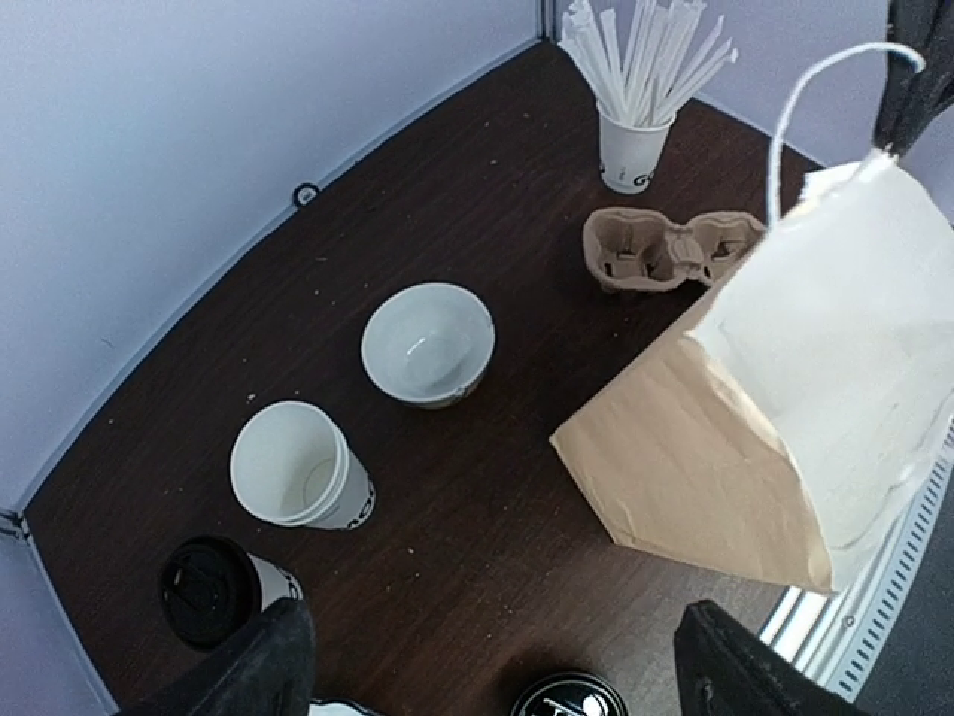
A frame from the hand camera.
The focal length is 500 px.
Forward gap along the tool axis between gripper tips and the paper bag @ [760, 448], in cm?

7.0 centimetres

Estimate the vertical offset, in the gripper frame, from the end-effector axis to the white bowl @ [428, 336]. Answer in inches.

down: 3.1 inches

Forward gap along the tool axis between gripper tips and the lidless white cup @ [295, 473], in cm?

25.5 centimetres

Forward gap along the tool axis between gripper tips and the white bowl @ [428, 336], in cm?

38.6 centimetres

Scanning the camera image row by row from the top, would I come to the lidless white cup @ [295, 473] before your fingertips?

yes

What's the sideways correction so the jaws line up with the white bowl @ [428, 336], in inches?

left: 2.5 inches

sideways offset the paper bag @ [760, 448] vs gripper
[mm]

right: 92 millimetres

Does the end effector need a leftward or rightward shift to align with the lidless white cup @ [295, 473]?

left

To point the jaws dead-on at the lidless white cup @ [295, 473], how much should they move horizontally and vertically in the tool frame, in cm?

left: 16.4 centimetres and down: 14.9 centimetres

